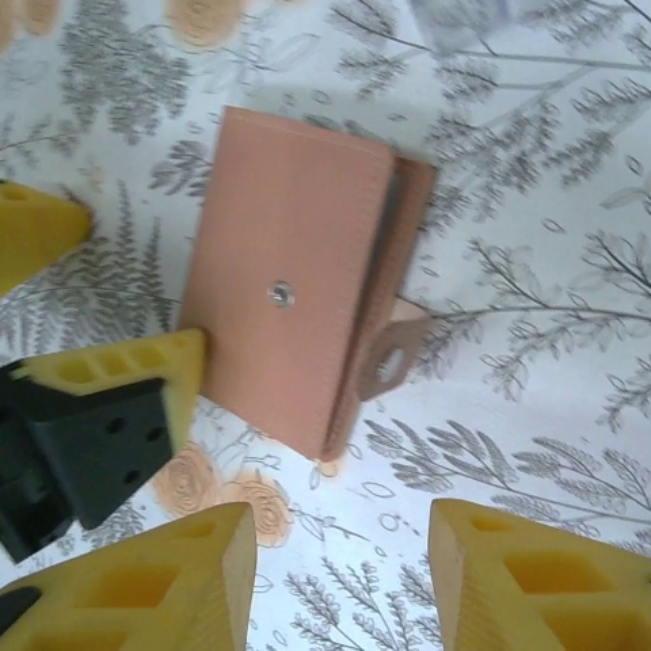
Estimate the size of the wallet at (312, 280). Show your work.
True size ≈ 10.1 cm
Opposite edges: (278, 438), (344, 134)
Apparent size = √((344 - 278)² + (438 - 134)²) = 311 px
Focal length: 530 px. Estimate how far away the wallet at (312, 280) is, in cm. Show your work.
Depth = focal length · true size / apparent size = 530 · 10.1 / 311 = 17.2 cm
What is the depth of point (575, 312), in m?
0.144
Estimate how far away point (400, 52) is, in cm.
16.2
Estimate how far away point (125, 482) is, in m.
0.168
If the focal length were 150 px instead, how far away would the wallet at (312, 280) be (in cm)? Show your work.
Depth = focal length · true size / apparent size = 150 · 10.1 / 311 = 4.9 cm
